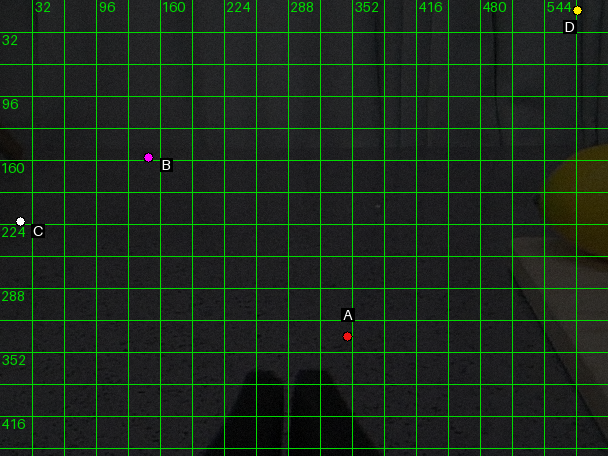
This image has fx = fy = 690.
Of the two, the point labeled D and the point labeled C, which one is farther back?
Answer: point labeled D
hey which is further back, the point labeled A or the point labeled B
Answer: point labeled B
